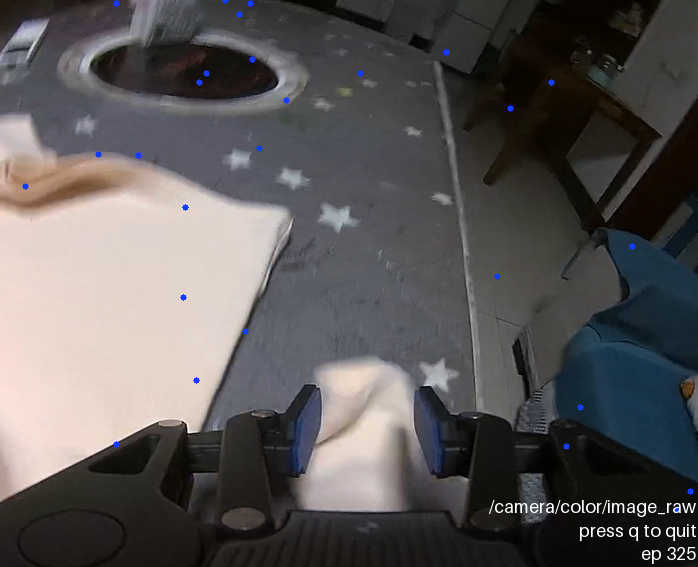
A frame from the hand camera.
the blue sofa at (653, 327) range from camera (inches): 35.4
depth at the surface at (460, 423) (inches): 3.8
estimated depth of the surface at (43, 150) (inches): 9.7
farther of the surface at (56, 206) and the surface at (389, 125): surface at (389, 125)
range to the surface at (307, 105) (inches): 17.4
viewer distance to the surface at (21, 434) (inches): 5.0
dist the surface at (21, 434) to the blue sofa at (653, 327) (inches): 47.8
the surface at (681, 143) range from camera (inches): 63.2
